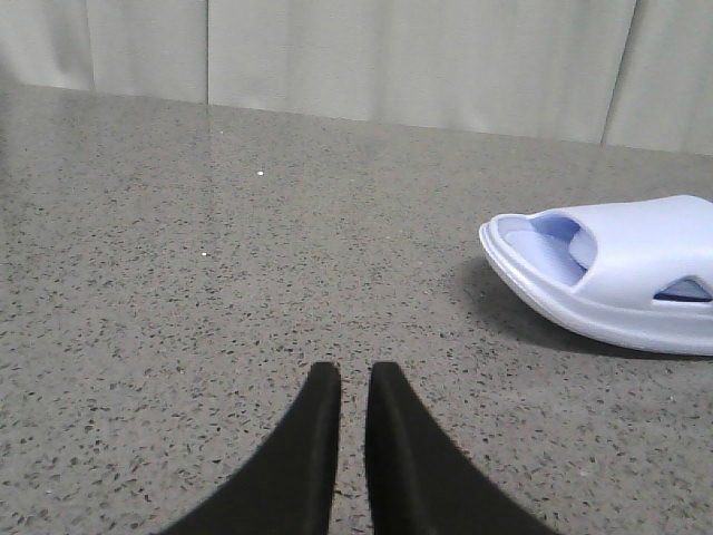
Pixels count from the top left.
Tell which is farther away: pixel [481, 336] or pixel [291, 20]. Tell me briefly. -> pixel [291, 20]
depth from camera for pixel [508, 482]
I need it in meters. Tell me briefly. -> Somewhere near 0.194 metres.
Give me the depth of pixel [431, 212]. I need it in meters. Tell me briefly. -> Roughly 0.400 metres.
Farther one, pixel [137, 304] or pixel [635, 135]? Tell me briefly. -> Looks like pixel [635, 135].
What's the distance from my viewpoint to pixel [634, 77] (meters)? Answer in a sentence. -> I'd estimate 0.591 metres.
